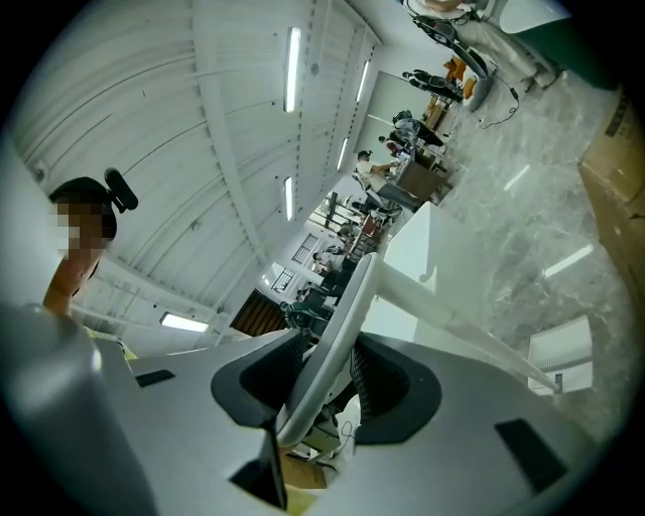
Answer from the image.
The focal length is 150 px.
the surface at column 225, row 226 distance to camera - 2.28 m
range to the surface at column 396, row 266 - 1.18 m
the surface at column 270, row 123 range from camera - 1.88 m
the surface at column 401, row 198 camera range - 2.52 m
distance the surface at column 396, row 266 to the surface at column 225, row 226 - 2.57 m
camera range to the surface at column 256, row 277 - 3.85 m
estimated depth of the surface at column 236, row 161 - 1.80 m
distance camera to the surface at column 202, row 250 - 2.02 m
